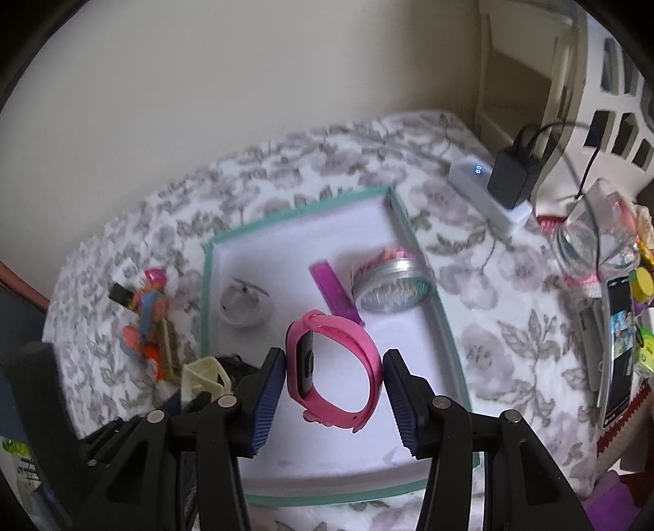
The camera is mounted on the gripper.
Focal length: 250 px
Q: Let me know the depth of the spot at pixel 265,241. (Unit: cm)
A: 29.5 centimeters
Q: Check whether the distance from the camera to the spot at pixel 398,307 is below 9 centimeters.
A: no
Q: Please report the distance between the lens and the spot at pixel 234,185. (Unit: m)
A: 0.367 meters
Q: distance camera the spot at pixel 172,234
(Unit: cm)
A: 35.4 centimeters
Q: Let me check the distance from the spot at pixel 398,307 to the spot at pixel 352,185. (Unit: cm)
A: 18.5 centimeters
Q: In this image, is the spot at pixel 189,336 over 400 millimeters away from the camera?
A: no
